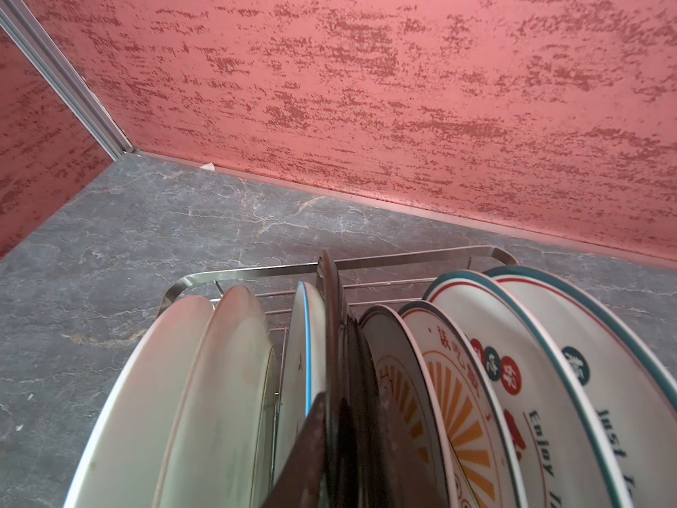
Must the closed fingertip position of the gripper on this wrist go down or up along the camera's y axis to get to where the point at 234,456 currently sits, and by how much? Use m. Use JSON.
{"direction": "down", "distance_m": 0.030}

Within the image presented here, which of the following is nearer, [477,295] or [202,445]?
[202,445]

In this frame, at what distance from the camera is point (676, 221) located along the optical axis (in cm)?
31.1

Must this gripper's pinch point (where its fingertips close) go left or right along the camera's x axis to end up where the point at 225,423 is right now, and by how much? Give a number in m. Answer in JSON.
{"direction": "left", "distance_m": 0.049}

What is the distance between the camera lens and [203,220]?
0.461 metres

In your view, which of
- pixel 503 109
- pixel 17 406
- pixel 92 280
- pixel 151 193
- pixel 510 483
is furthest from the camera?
pixel 151 193

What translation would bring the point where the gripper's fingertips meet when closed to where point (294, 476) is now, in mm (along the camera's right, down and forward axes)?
(-12, -3, -32)

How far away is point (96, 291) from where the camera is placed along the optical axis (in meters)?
0.405

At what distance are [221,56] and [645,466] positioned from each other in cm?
49.3

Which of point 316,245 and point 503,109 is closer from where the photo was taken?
point 503,109

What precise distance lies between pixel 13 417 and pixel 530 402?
0.493 meters

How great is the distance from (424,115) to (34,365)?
1.764 ft

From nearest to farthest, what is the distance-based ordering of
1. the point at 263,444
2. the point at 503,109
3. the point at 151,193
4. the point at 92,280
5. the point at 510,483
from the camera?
the point at 510,483 → the point at 263,444 → the point at 503,109 → the point at 92,280 → the point at 151,193

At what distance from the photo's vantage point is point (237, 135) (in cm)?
47.9

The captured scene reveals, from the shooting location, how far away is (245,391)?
5.58 inches

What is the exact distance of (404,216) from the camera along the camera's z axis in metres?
0.418

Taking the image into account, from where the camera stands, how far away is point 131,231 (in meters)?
0.464

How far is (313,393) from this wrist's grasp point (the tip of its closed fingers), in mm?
15

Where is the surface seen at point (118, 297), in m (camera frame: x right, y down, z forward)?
(-0.294, 0.054, 0.395)

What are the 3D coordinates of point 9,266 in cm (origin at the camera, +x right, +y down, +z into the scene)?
(-49.4, 1.8, 44.8)

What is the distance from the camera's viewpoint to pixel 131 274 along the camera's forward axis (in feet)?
1.362

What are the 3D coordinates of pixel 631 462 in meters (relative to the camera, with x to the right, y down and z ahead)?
(0.121, 0.080, 0.115)

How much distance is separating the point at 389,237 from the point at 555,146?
212mm

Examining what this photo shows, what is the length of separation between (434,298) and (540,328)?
0.086 m

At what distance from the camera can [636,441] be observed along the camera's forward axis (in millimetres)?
112

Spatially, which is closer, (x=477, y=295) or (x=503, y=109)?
(x=477, y=295)
